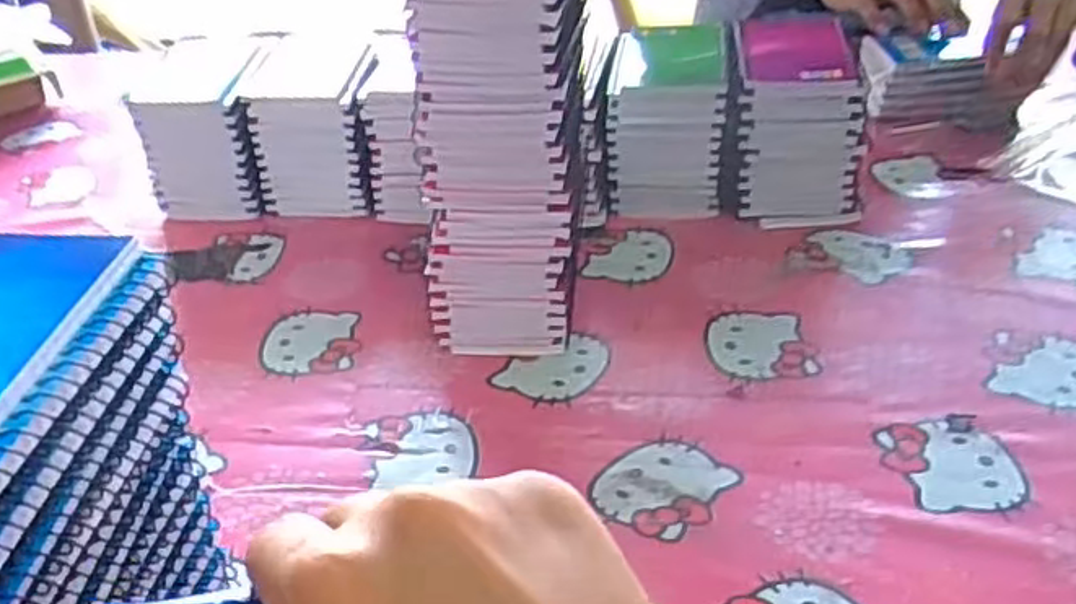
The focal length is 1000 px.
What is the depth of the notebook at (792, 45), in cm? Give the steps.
Edge pixels: (739, 50), (853, 47)
Actual span ≈ 9.3 cm
Apparent span = √((853 − 739)² + (50 − 47)²) = 114 px
Distance from the camera = focal length × actual span ÷ apparent span = 1000 × 9.3 ÷ 114 = 81.6 cm
